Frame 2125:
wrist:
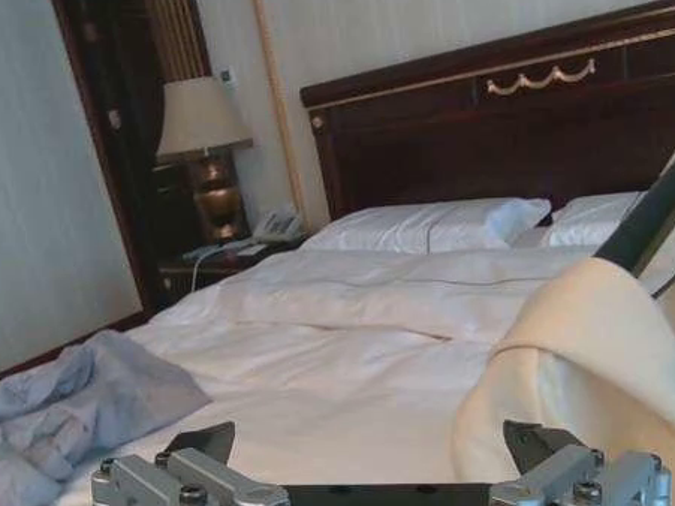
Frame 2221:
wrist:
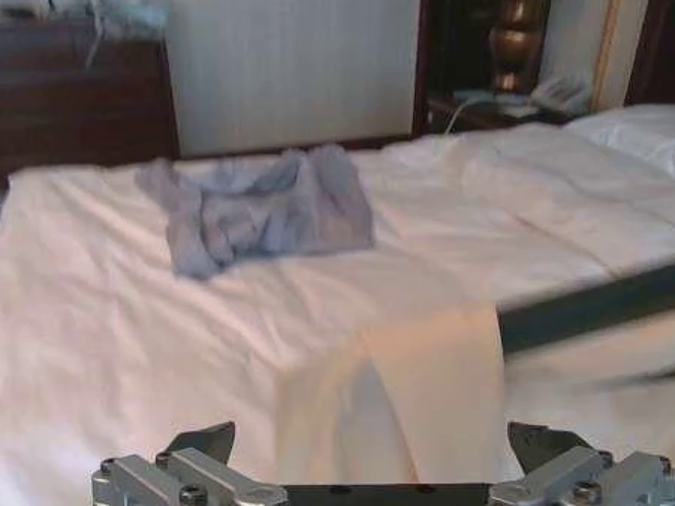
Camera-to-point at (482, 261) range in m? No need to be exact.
around 1.1 meters
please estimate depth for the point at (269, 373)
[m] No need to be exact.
around 0.8 meters
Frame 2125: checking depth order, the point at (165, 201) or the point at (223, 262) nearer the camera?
the point at (223, 262)
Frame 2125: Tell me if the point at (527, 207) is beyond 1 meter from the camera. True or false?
true
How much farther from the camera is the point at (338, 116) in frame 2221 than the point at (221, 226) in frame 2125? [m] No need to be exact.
1.0 meters
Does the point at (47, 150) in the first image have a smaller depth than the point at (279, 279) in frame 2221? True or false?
false
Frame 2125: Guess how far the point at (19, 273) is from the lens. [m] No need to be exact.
around 3.3 meters
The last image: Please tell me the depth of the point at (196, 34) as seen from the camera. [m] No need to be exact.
around 3.3 meters
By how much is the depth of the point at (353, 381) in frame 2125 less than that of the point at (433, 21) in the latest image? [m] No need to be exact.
2.6 meters
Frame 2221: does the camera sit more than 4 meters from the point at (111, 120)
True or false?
false
